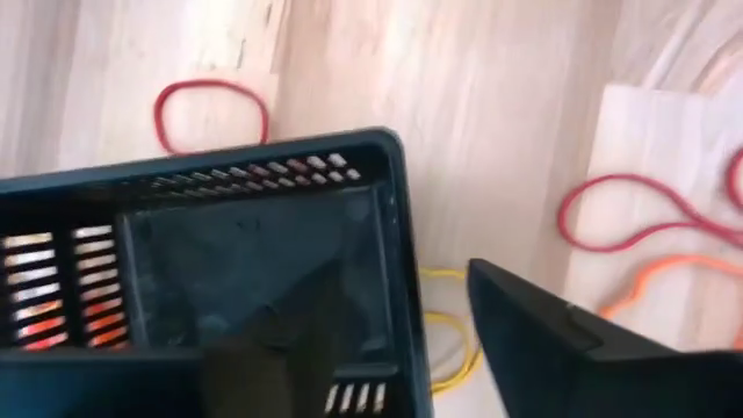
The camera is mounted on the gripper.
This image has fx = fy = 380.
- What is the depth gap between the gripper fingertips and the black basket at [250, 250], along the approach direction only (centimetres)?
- Roughly 6.0 cm.
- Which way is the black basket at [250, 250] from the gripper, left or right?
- Left.
